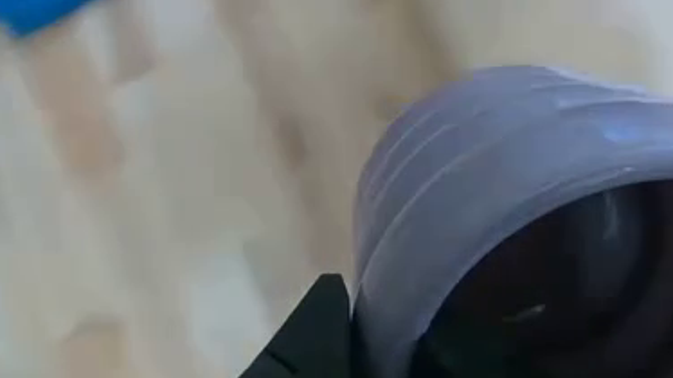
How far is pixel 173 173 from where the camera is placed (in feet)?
1.255

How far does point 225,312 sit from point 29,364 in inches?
5.09

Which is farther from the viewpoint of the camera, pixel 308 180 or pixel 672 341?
pixel 308 180

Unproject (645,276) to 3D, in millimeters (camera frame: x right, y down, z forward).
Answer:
(73, 21, 139)

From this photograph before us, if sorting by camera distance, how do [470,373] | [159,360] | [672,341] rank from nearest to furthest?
1. [470,373]
2. [672,341]
3. [159,360]

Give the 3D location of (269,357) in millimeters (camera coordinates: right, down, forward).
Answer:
(-8, 21, 73)

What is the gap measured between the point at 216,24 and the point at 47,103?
12.4 centimetres

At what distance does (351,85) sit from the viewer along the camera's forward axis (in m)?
0.393

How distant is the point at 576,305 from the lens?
14.7 centimetres

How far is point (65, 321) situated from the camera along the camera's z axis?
37.0cm

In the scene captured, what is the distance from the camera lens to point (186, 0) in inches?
15.59

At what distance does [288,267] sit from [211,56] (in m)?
0.149

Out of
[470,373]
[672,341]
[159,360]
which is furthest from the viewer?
[159,360]

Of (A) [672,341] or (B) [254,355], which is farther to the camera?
(B) [254,355]

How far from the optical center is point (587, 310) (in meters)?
0.145

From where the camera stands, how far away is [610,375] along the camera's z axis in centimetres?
13.6

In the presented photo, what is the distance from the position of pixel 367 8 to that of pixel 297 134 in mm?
98

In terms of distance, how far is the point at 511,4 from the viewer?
247 millimetres

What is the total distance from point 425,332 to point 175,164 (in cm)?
32.5

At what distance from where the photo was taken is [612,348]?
0.457ft

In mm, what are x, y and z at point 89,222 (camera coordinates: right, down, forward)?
(-161, 22, 378)

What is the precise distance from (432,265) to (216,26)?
1.133ft
